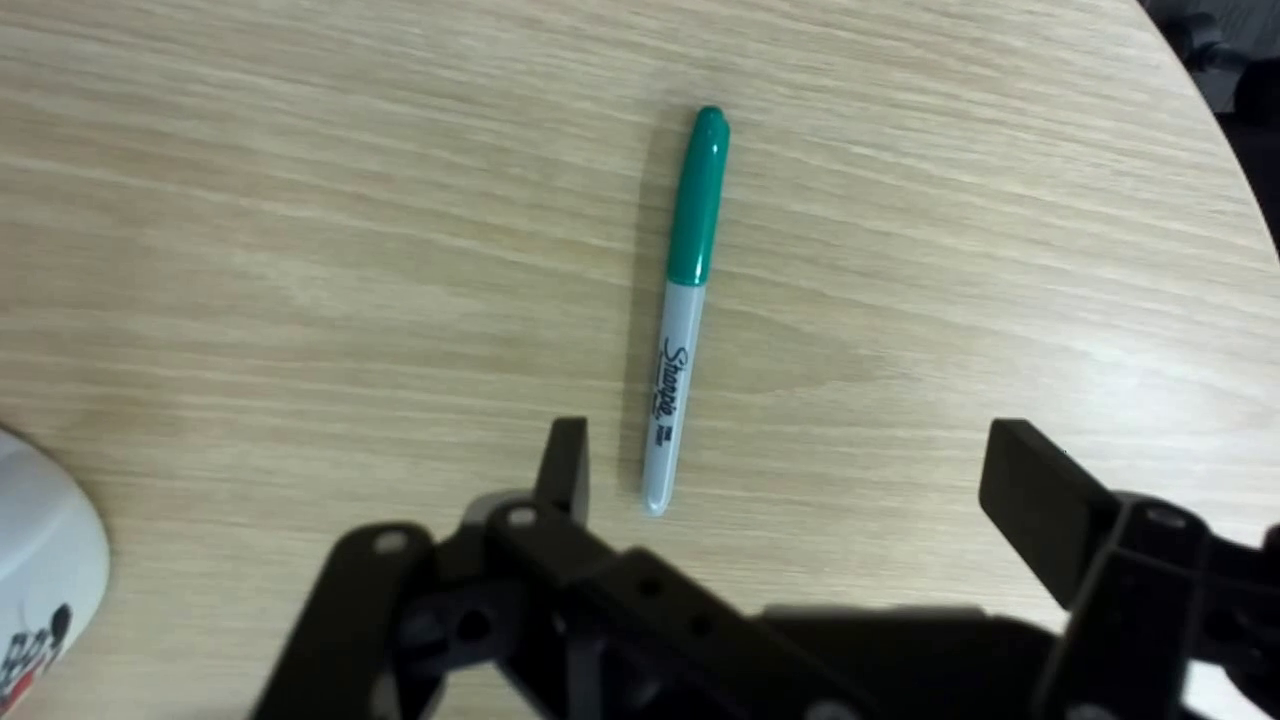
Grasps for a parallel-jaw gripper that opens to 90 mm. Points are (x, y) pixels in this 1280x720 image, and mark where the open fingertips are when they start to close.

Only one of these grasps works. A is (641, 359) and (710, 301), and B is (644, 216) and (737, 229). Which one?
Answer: B

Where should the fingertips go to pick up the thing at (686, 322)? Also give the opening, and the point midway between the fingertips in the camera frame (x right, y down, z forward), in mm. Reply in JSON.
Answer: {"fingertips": [[622, 323], [727, 332]], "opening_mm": 34, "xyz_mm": [9, -11, 231]}

